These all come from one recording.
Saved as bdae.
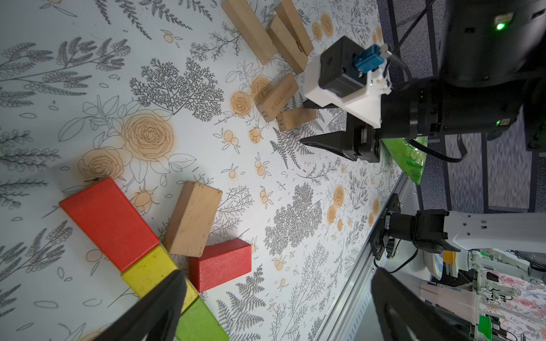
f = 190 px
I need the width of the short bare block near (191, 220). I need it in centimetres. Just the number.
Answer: 3.7
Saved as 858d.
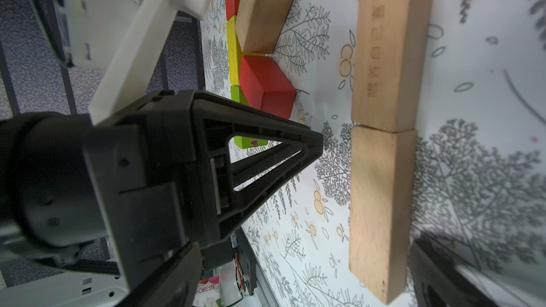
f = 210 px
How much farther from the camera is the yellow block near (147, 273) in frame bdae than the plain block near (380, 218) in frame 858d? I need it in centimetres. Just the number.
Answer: 5.4
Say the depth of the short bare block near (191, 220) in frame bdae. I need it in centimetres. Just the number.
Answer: 17.0
